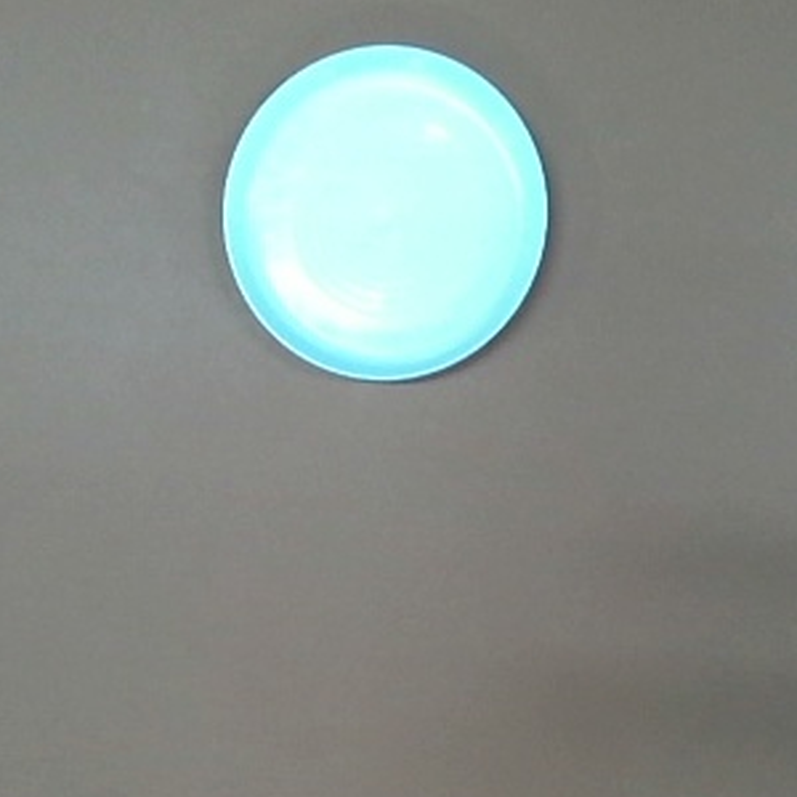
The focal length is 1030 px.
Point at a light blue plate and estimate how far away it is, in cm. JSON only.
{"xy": [383, 213], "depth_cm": 59.3}
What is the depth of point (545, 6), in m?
0.579
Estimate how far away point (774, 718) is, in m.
0.627
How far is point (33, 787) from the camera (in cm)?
66.4
